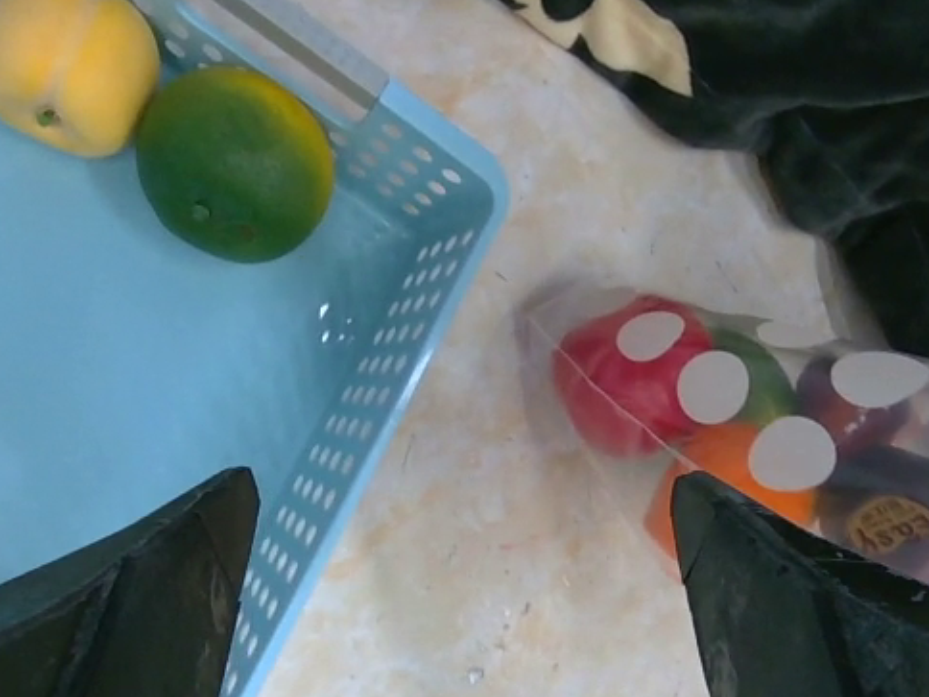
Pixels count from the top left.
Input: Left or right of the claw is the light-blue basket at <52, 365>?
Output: left
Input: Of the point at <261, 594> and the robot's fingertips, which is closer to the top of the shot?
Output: The robot's fingertips.
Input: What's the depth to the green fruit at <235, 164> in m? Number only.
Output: 0.275
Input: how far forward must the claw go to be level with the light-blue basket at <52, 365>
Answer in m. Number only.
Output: 0.124
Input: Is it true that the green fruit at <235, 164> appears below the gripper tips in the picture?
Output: No.
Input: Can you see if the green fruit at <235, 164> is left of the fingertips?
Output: Yes.
